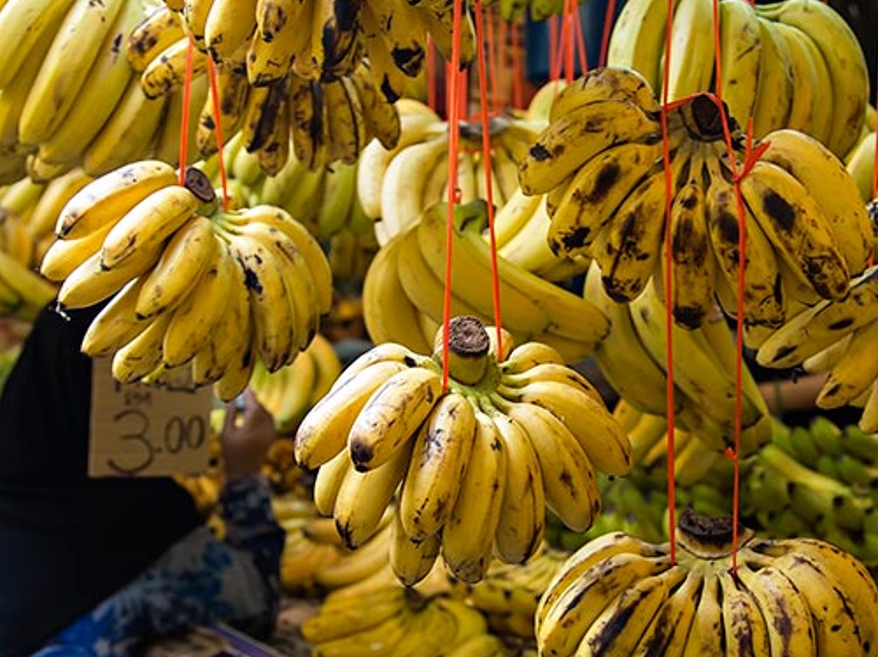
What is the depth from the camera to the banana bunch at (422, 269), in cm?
154.6
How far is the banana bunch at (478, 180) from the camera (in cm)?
180.5
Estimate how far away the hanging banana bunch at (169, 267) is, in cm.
143.4
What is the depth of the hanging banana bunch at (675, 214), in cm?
137.2
